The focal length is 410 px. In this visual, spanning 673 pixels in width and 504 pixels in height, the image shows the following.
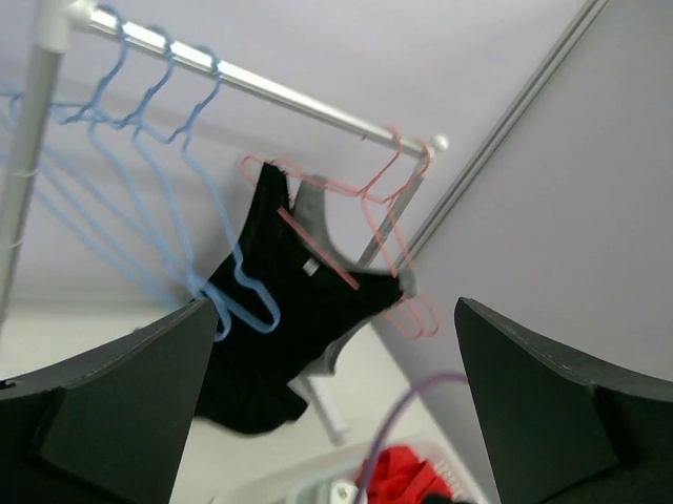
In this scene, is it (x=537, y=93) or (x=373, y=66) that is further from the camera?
(x=537, y=93)

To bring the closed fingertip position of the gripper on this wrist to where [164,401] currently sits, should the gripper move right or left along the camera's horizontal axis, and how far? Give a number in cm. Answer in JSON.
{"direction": "left", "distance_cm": 4.4}

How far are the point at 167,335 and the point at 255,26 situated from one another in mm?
577

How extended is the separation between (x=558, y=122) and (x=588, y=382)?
932 mm

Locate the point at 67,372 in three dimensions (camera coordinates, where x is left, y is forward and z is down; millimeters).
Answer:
(54, 81, 23)

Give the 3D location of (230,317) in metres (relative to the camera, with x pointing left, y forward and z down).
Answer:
(0.197, 0.750, 0.108)

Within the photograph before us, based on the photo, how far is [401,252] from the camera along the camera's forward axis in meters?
1.11

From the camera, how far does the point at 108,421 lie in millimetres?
81

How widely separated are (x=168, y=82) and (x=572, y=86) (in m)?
0.77

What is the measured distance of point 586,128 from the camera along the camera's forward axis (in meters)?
0.81

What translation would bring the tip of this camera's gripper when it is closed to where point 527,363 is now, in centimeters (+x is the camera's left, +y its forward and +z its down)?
(-4.5, -5.6, 0.7)

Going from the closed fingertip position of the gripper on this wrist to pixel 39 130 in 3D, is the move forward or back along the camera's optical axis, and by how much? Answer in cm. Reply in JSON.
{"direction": "forward", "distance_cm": 20.6}

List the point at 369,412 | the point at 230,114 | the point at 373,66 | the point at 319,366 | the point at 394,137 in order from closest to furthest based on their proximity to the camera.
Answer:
the point at 394,137 → the point at 230,114 → the point at 373,66 → the point at 319,366 → the point at 369,412

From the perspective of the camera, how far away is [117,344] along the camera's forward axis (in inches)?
3.87

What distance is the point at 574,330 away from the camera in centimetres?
79.5

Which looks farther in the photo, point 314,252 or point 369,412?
point 369,412

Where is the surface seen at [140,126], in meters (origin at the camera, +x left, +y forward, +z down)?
(0.284, 0.585, -0.189)

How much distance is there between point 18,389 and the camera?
7.0 cm

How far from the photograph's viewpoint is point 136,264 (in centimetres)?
73.2

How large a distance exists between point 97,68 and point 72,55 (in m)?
0.03

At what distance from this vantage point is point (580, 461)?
0.239 feet

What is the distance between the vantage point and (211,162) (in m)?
0.67

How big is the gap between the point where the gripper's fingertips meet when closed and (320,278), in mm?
521

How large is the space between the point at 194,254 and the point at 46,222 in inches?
9.51

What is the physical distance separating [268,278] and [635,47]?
2.610 feet

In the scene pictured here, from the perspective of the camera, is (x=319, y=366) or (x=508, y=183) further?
(x=508, y=183)

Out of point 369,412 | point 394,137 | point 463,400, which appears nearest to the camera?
point 394,137
